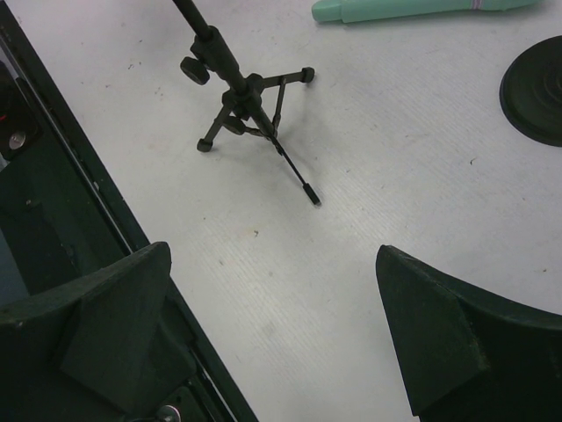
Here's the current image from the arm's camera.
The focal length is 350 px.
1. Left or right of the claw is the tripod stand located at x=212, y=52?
Left.
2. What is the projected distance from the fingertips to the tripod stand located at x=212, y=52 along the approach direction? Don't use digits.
Sixteen centimetres.
